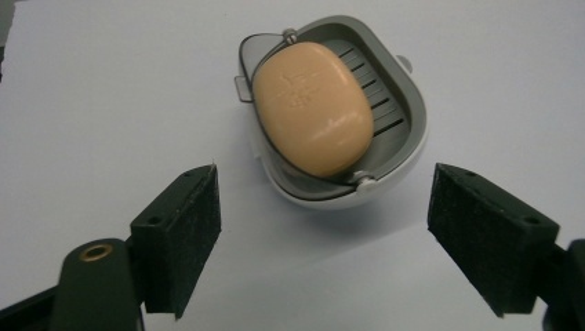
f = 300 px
(1) Straight-line distance, the point at (313, 99) to the point at (319, 175)? I need it in mm.
Solution: 37 mm
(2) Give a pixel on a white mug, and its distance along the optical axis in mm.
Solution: I'd need a view that shows the white mug, and this one doesn't.
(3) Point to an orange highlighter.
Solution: There isn't an orange highlighter in this view.
